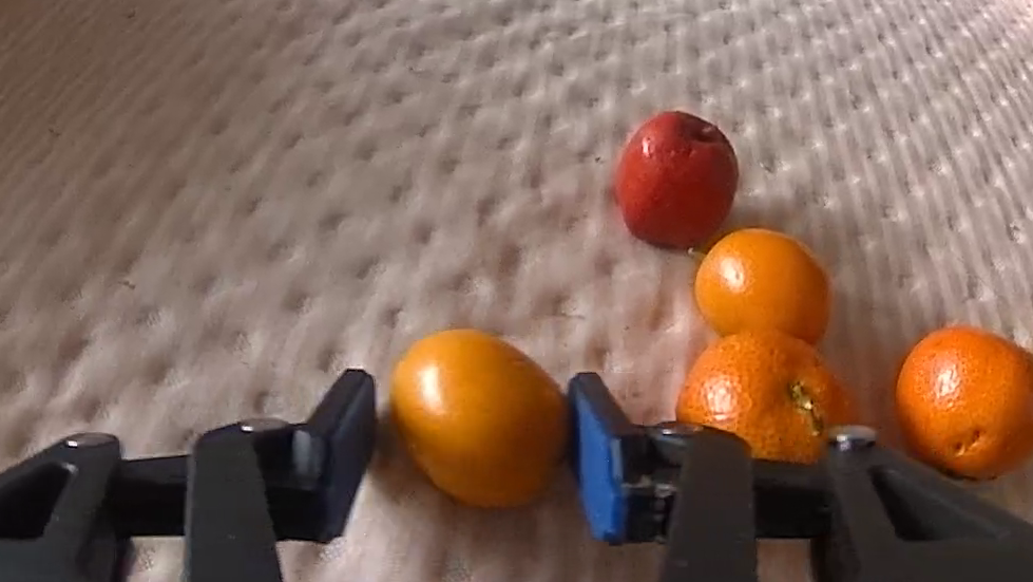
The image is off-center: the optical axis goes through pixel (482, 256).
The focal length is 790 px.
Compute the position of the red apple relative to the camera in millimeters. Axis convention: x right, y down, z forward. [53, -3, 199]
